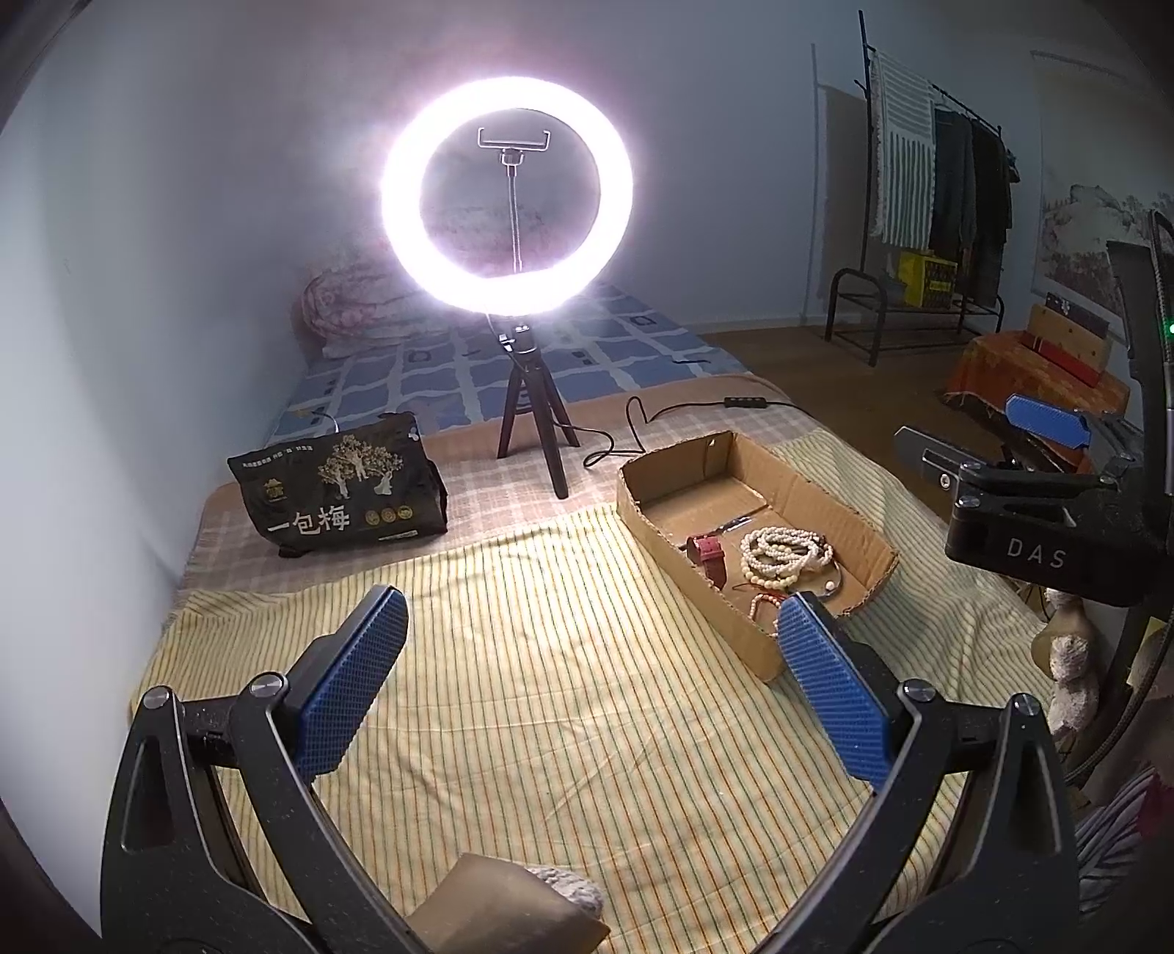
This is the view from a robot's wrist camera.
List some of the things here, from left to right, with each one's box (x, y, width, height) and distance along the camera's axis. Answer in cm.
- black snack bag: [227, 412, 220, 144]; 44.4 cm
- ring light: [382, 77, 250, 239]; 45.5 cm
- cardboard box: [617, 432, 281, 249]; 51.3 cm
- clothes rack: [824, 10, 181, 356]; 189.0 cm
- yellow box: [898, 251, 60, 58]; 162.5 cm

